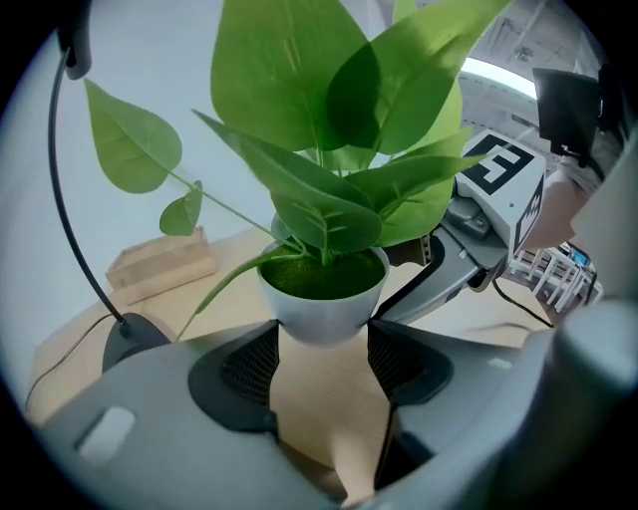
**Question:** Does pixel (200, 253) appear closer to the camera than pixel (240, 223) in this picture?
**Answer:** Yes

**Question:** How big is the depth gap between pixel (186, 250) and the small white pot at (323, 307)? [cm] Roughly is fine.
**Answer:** 17 cm

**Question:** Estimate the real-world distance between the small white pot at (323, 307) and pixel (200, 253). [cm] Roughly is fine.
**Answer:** 30 cm

